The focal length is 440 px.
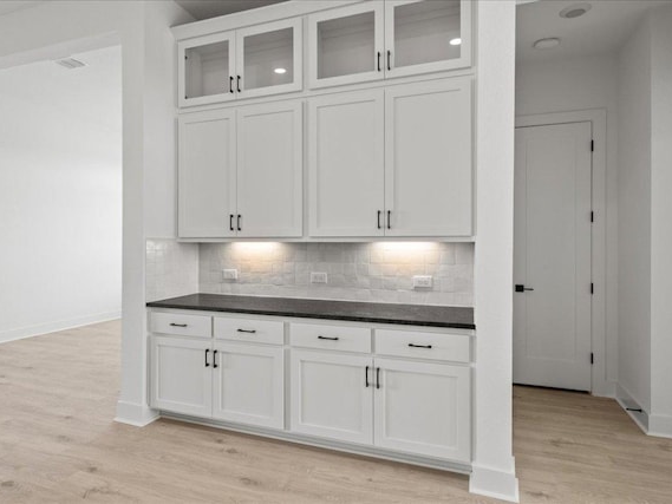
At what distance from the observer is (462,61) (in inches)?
99.1

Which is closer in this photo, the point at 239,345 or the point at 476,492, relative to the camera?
the point at 476,492

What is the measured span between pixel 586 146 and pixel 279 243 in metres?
2.72

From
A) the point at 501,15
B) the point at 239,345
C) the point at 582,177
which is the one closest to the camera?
the point at 501,15

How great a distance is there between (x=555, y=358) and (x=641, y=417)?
0.82m

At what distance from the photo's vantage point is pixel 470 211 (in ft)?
8.35

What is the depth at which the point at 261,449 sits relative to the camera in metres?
2.71

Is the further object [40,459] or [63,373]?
[63,373]

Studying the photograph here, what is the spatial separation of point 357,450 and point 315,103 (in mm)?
2195

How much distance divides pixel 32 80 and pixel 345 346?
481 centimetres

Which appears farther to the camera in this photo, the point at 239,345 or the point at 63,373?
the point at 63,373

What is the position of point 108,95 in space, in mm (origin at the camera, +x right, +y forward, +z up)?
(-2763, 5285, 1903)

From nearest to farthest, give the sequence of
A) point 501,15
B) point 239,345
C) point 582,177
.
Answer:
point 501,15 → point 239,345 → point 582,177

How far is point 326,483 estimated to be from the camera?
234 cm

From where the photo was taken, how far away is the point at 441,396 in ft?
7.76

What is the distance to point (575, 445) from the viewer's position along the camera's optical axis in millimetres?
2789

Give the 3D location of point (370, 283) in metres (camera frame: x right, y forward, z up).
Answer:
(0.25, 3.14, -0.23)

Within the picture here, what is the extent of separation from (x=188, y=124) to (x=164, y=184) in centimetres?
48

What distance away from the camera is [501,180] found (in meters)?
2.21

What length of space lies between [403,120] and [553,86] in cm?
196

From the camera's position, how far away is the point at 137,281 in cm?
306

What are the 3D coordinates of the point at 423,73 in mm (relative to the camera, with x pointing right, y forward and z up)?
(521, 2606, 1064)

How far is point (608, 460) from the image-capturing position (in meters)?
2.60
